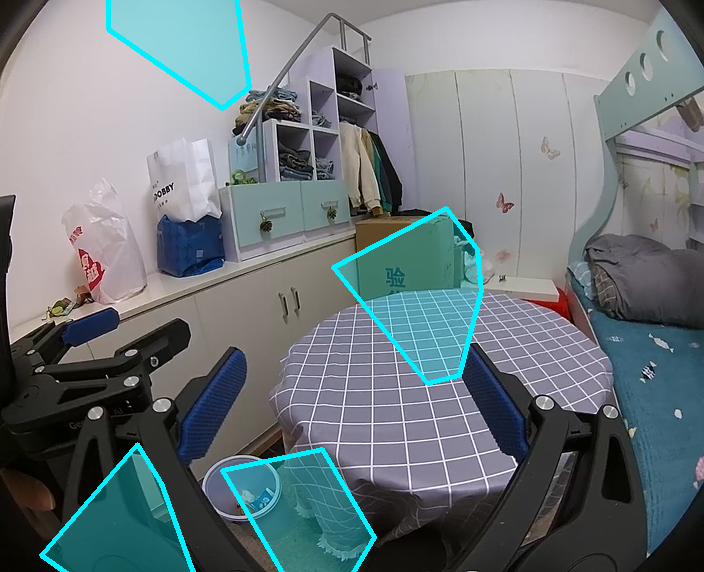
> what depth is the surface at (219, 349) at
80.1 centimetres
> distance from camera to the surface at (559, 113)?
113.7 centimetres
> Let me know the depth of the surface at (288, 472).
30.3 centimetres
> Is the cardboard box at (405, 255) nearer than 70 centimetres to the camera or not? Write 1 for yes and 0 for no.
0
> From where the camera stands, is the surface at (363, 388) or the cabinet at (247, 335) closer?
the surface at (363, 388)
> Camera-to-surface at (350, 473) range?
22.9 centimetres
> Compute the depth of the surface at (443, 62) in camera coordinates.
143.8 centimetres
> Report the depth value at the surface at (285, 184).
110.8 centimetres
